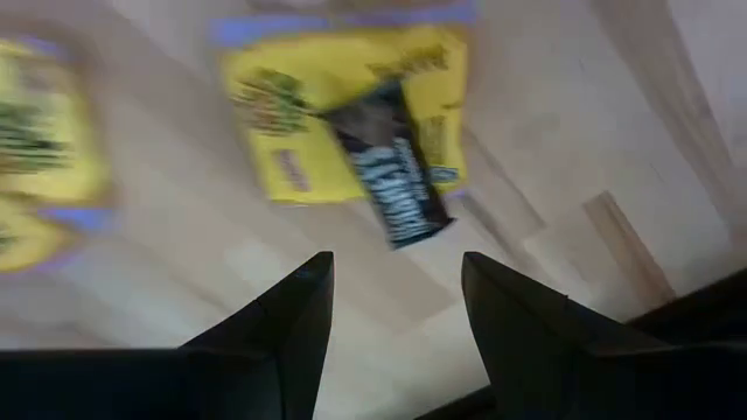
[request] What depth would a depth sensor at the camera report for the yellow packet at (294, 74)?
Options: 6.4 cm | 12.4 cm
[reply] 12.4 cm
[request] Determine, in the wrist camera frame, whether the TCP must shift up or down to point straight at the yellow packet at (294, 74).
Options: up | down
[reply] up
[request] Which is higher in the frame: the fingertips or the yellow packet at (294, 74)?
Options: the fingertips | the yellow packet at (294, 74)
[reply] the yellow packet at (294, 74)
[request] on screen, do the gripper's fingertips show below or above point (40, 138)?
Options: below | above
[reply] below
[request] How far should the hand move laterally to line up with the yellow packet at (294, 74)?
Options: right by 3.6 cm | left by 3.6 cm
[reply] left by 3.6 cm
